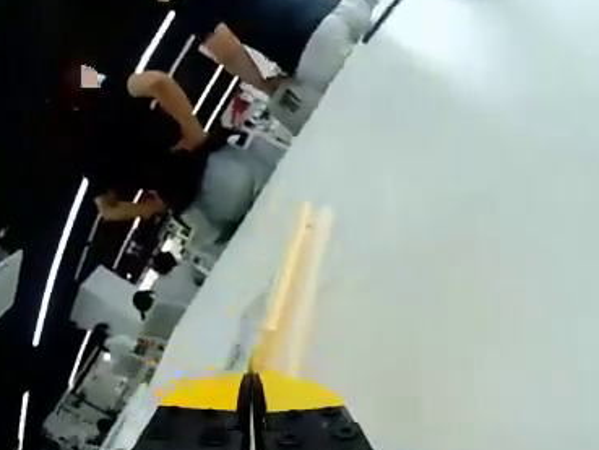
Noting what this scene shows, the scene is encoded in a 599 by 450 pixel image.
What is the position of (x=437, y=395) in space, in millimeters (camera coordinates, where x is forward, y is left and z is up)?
(126, -62, -72)

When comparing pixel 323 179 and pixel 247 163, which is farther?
pixel 247 163

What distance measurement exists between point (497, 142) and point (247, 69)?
110.0cm

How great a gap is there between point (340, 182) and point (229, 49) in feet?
2.88

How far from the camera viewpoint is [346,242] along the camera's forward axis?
30.9 centimetres

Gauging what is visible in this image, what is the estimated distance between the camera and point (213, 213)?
48.93 inches

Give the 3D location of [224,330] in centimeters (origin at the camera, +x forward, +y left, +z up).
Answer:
(51.5, 11.4, -16.8)

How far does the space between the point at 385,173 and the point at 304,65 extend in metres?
0.90

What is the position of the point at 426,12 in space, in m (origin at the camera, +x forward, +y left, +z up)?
(0.444, -0.215, 0.331)

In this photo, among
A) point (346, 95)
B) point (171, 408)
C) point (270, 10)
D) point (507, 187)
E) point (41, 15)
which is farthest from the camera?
point (41, 15)

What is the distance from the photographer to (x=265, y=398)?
89 mm

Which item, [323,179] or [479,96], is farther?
[323,179]

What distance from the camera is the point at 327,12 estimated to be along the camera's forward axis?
100.1 centimetres

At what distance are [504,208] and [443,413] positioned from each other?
99 mm

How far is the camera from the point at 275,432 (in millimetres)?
73

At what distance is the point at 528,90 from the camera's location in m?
0.17

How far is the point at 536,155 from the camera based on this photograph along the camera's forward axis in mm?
142

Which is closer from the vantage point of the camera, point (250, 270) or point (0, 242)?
point (250, 270)

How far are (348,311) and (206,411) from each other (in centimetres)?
17.1

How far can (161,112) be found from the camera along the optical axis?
44.49 inches

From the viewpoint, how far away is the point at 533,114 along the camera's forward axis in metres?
0.15

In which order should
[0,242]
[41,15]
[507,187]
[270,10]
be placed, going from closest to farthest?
[507,187] < [270,10] < [41,15] < [0,242]

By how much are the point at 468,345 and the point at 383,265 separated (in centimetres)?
10.5
